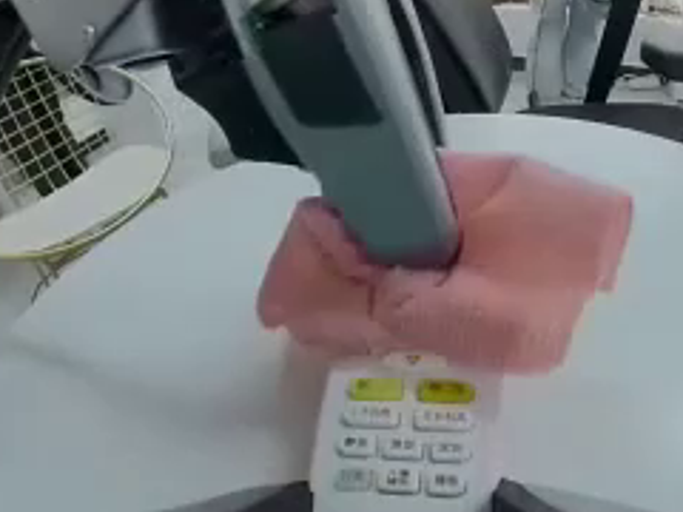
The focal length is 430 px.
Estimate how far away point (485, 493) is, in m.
0.102
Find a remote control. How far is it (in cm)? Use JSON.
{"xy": [405, 439], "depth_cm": 11.0}
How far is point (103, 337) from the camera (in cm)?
18.3
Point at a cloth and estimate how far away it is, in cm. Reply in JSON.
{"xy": [513, 257], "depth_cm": 11.5}
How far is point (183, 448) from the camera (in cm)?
14.0
